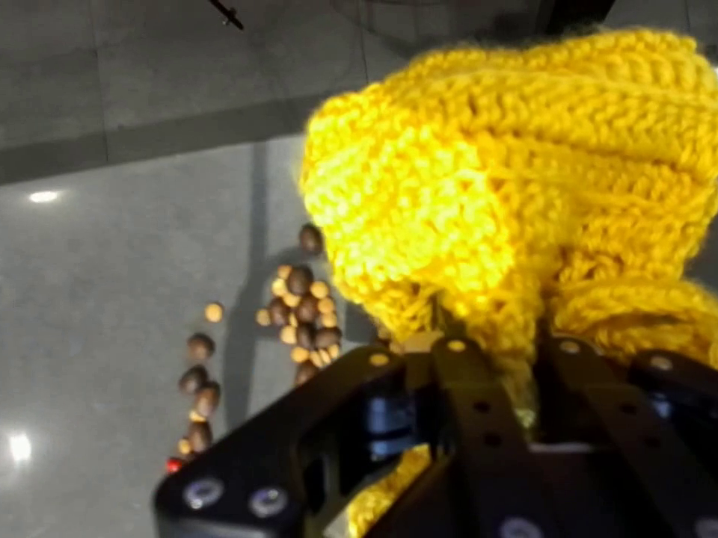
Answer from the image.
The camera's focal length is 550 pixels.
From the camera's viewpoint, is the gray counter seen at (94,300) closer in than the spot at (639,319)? No.
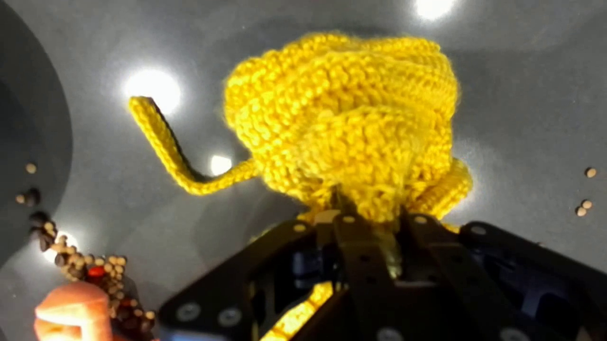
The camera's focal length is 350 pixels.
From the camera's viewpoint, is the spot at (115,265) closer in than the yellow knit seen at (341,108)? No.
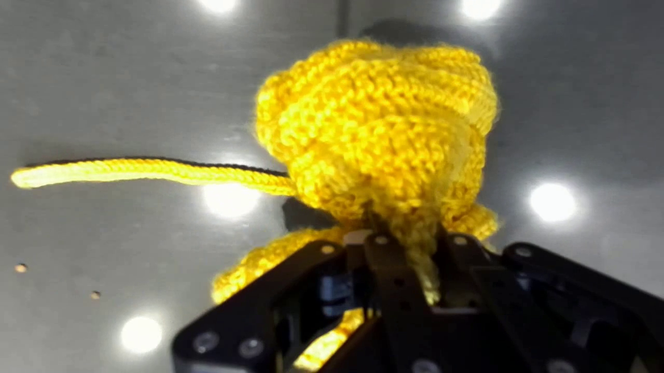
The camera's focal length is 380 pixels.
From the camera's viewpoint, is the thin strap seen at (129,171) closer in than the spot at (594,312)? No.
